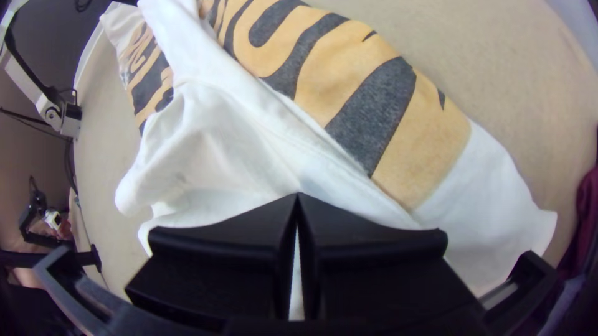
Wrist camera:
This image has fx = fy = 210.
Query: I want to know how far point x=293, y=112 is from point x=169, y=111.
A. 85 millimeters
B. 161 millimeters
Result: A. 85 millimeters
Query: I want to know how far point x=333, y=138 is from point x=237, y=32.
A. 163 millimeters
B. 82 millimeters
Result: B. 82 millimeters
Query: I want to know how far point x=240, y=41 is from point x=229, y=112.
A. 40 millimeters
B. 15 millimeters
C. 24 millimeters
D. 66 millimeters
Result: A. 40 millimeters
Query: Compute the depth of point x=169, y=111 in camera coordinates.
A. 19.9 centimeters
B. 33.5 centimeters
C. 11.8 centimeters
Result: C. 11.8 centimeters
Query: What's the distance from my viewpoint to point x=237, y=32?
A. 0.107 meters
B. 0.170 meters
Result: A. 0.107 meters
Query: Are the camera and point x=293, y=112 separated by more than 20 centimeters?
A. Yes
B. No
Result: B. No
